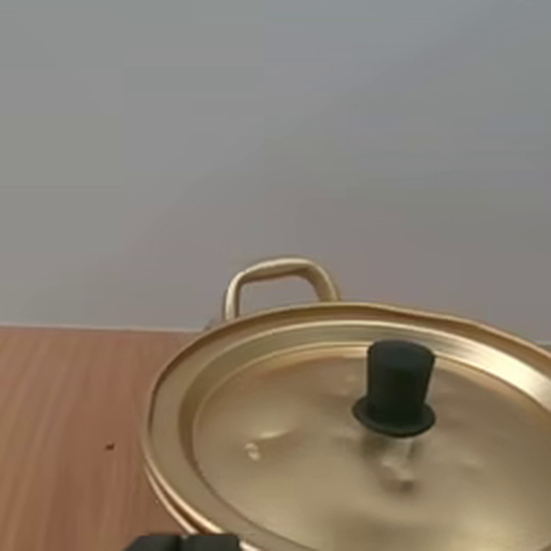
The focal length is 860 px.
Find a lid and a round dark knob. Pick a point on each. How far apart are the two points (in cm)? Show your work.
Lid: at (387, 453), depth ≈ 27.1 cm
Round dark knob: at (391, 409), depth ≈ 27.9 cm
Offset across the image ≈ 1.4 cm
Depth offset = 27.9 − 27.1 = 0.8 cm
Distance = √(offset across the image² + depth offset²) = √(1.4² + 0.8²) = 1.6 cm
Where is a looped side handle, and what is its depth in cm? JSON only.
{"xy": [279, 266], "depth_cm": 36.5}
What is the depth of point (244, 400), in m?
0.304
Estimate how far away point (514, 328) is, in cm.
50.4
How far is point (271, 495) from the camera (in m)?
0.259
